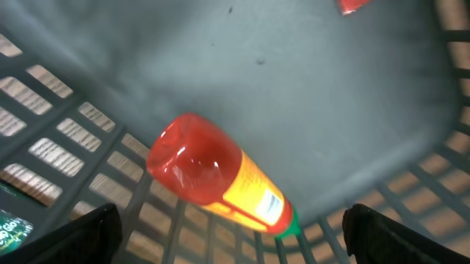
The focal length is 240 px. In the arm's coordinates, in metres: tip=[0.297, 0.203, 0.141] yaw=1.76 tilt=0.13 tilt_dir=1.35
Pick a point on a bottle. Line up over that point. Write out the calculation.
Bottle: at (201, 166)
Spot straight below the gripper: (218, 103)
Gap right in the image ≈ -0.015 m
Gap up in the image ≈ -0.025 m
Image right, in the arm's axes = (cos(yaw), sin(yaw)) = (cos(1.76), sin(1.76)) = (-0.188, 0.982)
Image up, in the arm's axes = (-sin(yaw), cos(yaw)) = (-0.982, -0.188)
Move = gap right × image right + gap up × image up = -0.015 × (-0.188, 0.982) + (-0.025) × (-0.982, -0.188) = (0.027, -0.010) m
Goal = tip + move = (0.297, 0.203) + (0.027, -0.010) = (0.324, 0.193) m
Distance to move = √(0.027² + (-0.010)²) = 0.029 m
Lined up to begin with (within 0.02 m)? 0.029 ≥ 0.02, so no
